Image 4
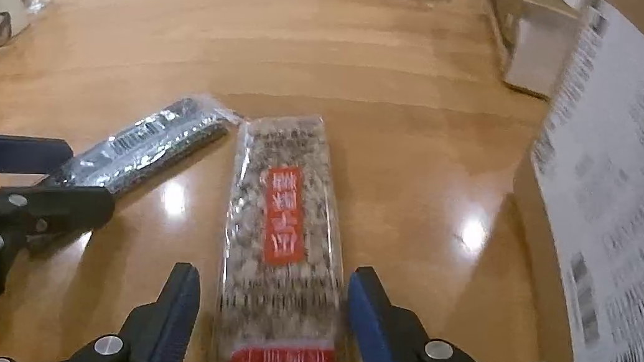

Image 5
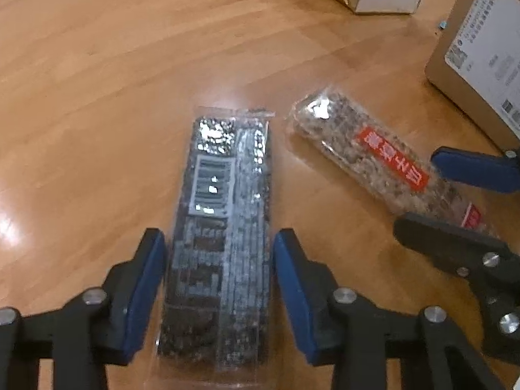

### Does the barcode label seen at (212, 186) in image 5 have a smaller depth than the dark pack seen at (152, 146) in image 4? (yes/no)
Yes

